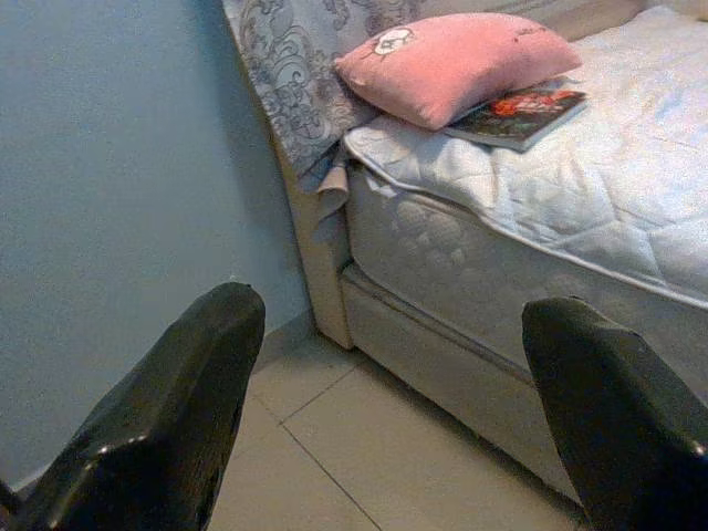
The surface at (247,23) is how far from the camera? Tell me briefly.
I'd estimate 68.6 cm.
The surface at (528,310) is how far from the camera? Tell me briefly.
I'd estimate 10.2 cm.
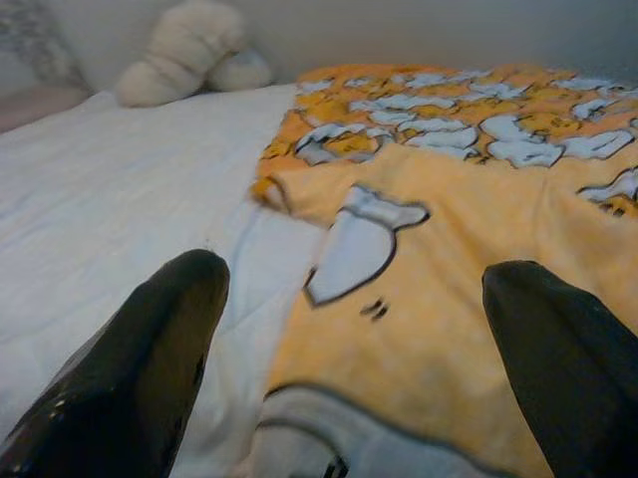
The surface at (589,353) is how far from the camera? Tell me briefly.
I'd estimate 6.4 cm.
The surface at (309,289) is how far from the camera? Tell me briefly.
I'd estimate 36.4 cm.
